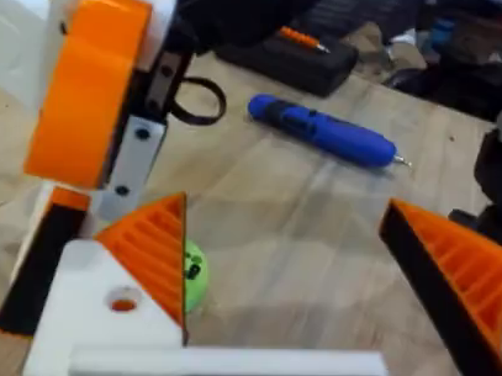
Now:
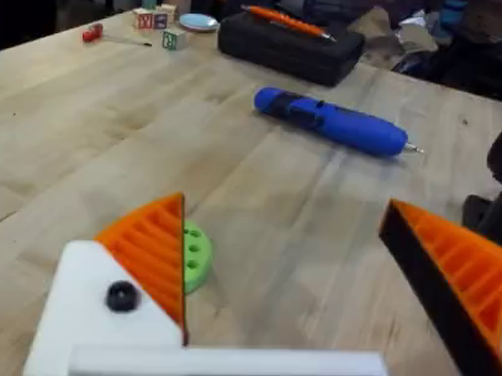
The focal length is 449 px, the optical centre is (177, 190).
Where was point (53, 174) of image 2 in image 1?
hidden
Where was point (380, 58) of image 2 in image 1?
[371, 72]
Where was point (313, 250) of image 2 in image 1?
[302, 256]
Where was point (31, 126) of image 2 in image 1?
[23, 119]
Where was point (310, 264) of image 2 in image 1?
[298, 270]
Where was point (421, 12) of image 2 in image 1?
[411, 31]
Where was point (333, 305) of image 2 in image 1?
[320, 311]
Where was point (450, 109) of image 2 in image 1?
[438, 125]
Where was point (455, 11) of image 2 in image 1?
[444, 32]
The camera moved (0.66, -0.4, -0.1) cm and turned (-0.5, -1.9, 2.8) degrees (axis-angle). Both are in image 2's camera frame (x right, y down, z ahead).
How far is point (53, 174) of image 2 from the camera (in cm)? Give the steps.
Match in image 1: hidden, so can't triangulate
Depth by eye: about 47.5 cm
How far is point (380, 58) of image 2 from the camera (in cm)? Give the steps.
Match in image 1: (371, 72)
Lens distortion: small
Corrected for the turn = (371, 72) rotated by (0.5, 1.9, -2.8) degrees = (383, 56)
Disparity in x = 383 - 380 = 3 px, too small to triangulate
Depth by eye: about 131.7 cm
